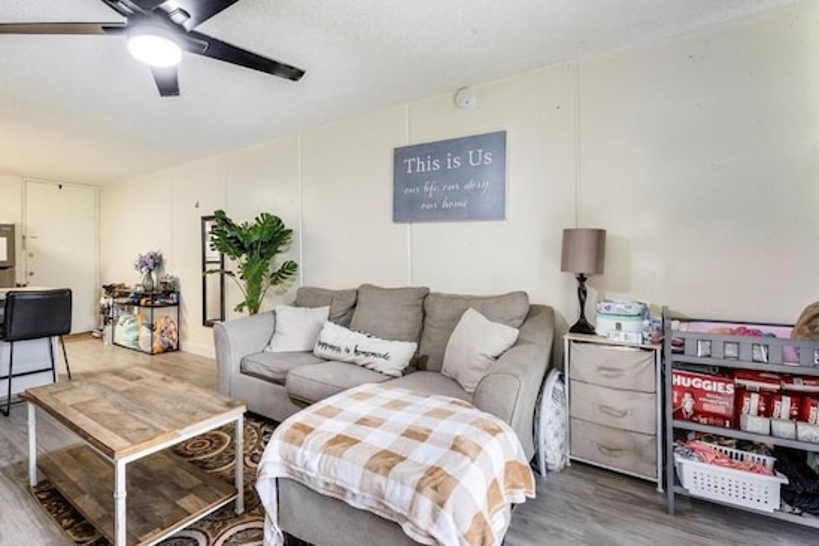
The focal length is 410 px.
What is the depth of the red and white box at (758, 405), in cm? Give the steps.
Edge pixels: (735, 403), (773, 403)
True size: about 17.2 cm
Size in the image = 773 - 735 = 38 px
Distance from the camera = focal length * true size / size in the image = 410 * 17.2 / 38 = 185.6 cm
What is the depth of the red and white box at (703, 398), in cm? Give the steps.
Edge pixels: (671, 398), (735, 398)
True size: about 30.2 cm
Size in the image = 735 - 671 = 64 px
Distance from the camera = focal length * true size / size in the image = 410 * 30.2 / 64 = 193.5 cm
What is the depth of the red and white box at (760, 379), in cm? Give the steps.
Edge pixels: (733, 378), (781, 383)
True size: about 21.8 cm
Size in the image = sqrt((781 - 733)^2 + (383 - 378)^2) = 48 px
Distance from the camera = focal length * true size / size in the image = 410 * 21.8 / 48 = 186.2 cm
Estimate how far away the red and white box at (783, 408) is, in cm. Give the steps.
Edge pixels: (770, 406), (800, 406)
True size: about 12.9 cm
Size in the image = 800 - 770 = 30 px
Distance from the camera = focal length * true size / size in the image = 410 * 12.9 / 30 = 176.3 cm
